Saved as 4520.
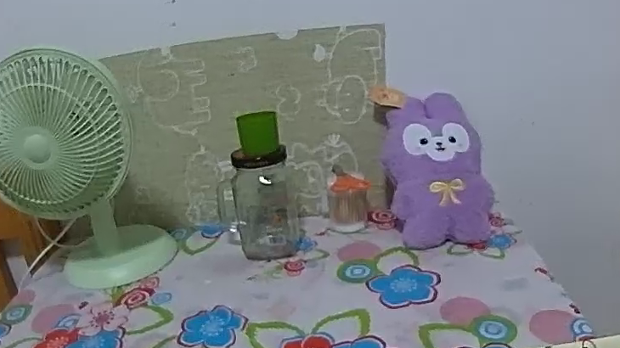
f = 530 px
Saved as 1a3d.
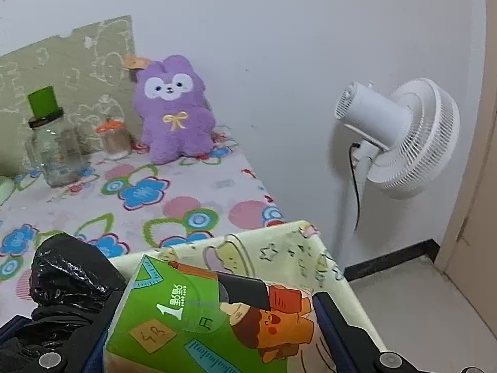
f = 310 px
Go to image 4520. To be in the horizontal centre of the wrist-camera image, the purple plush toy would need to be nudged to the left.
